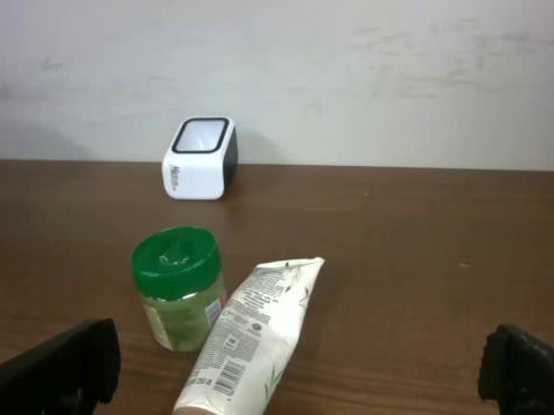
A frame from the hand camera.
Relative to the hand, does the barcode at pixel 232,372 fall on the left or right?
Left.
Estimate depth: the barcode at pixel 232,372. Give it in meters.
0.238 m.
